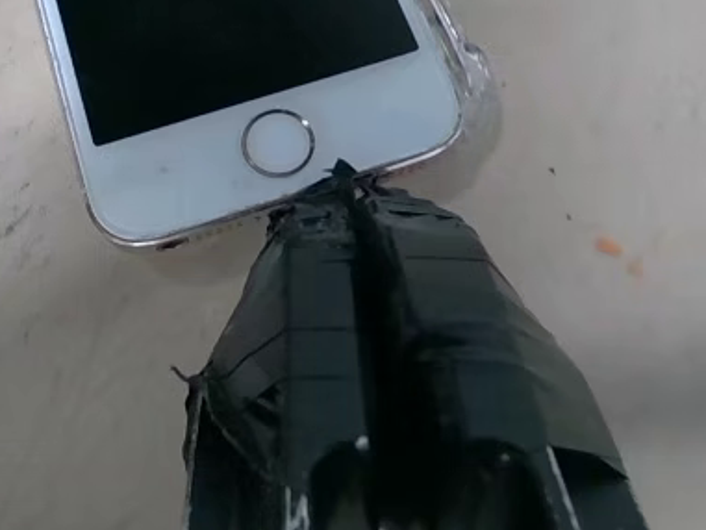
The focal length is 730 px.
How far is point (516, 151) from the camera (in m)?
0.120
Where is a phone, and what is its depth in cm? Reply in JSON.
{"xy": [243, 43], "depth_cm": 11.6}
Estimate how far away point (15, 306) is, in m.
0.117
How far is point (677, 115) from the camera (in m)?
0.124
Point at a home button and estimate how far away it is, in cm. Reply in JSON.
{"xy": [277, 139], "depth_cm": 11.1}
